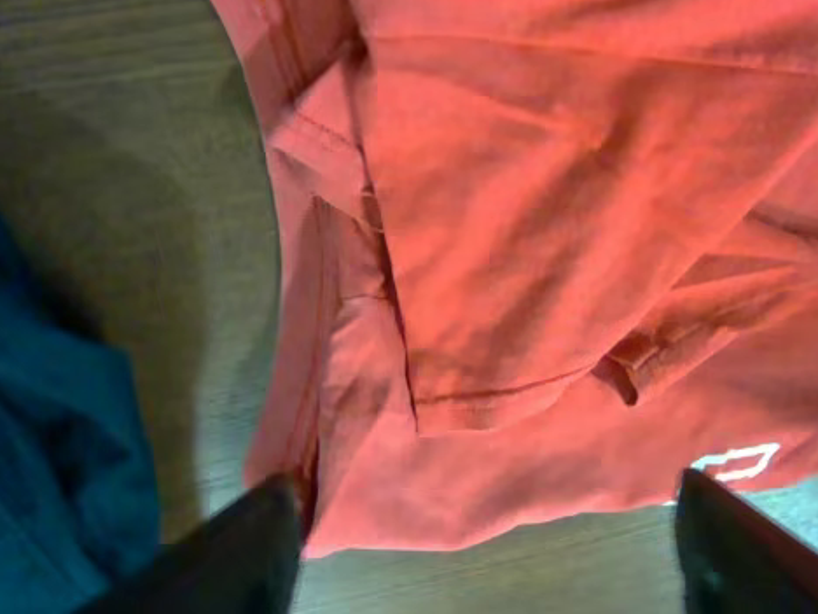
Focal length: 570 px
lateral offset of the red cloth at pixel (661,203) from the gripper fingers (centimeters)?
It comes to 6.7 cm to the right.
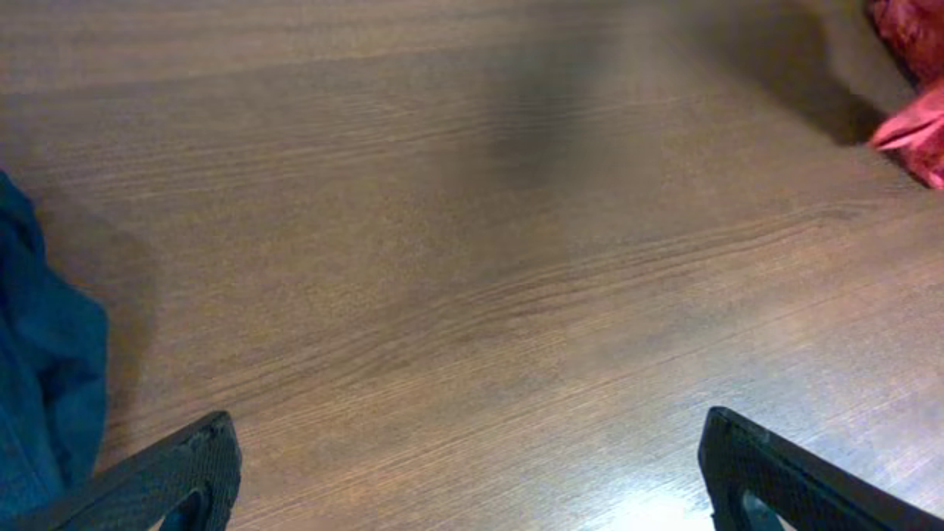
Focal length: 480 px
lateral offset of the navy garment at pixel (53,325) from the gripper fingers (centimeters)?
It comes to 24.3 cm to the left.
